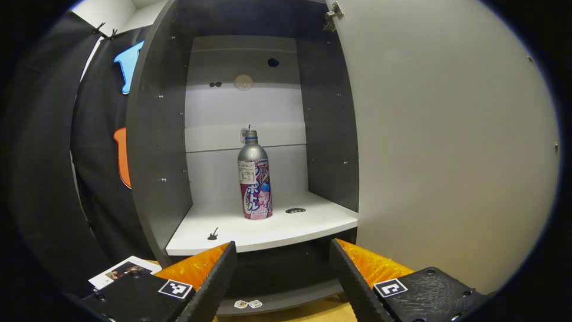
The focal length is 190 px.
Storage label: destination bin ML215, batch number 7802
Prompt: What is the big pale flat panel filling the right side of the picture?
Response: An open cabinet door

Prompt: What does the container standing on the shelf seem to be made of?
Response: Metal, probably aluminium

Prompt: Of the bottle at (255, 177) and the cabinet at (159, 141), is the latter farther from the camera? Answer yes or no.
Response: No.

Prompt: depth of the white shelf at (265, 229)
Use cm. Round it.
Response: Approx. 31 cm.

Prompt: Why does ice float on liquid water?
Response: Ice floats because water expands as it freezes, making it less dense than the liquid.

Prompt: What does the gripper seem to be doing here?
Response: It seems to be reaching into an open cabinet, perhaps to pick up or put down a drink bottle.

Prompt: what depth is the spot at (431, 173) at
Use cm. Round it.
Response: Approx. 17 cm.

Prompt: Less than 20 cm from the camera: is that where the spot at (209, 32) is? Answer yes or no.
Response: No.

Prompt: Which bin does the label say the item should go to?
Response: The label says it should go to bin ML215.

